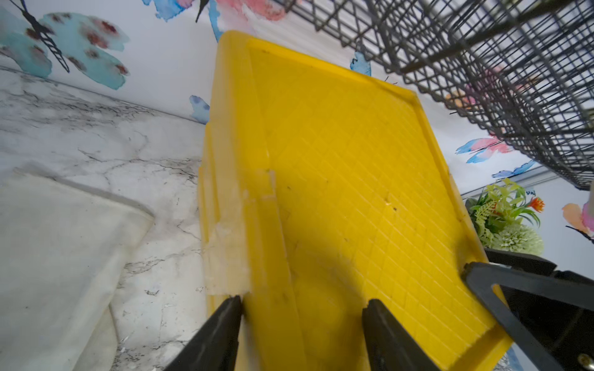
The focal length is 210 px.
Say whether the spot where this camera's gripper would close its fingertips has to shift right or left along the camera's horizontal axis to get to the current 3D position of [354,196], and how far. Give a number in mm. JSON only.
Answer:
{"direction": "right", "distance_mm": 31}

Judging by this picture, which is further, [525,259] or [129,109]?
[129,109]

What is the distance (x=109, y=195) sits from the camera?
0.243 m

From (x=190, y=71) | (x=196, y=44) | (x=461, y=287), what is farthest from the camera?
(x=190, y=71)

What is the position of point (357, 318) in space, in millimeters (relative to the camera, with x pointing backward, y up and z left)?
(-93, -54, -26)

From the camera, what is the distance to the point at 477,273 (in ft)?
0.454

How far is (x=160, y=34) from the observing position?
0.213 metres

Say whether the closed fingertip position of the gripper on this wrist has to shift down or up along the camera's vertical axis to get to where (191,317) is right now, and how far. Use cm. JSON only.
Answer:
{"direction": "down", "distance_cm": 8.9}

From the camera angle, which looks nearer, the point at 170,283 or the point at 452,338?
the point at 452,338

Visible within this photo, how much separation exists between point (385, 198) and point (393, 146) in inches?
1.82

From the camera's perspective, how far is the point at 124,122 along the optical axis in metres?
0.278

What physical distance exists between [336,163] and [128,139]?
294mm

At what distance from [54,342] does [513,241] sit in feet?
1.953

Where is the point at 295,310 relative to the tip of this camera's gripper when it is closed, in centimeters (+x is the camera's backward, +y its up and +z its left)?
(2.1, 1.0, 0.2)

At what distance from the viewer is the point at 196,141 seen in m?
0.318

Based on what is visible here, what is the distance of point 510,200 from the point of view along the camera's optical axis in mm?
374

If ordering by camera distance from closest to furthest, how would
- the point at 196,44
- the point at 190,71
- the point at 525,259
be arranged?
the point at 525,259
the point at 196,44
the point at 190,71

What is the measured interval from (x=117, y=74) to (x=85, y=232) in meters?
0.176

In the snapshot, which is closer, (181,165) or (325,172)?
(325,172)

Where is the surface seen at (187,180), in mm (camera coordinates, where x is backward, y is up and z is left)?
(-291, 11, 158)

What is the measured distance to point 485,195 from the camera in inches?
15.66

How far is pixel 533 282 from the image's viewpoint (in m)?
0.135

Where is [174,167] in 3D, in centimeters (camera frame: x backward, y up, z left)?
(-28.9, 2.9, 17.5)

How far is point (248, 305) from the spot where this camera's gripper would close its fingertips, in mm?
28

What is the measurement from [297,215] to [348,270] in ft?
0.115

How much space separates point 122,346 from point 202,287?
8.3 centimetres

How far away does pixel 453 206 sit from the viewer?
0.547ft
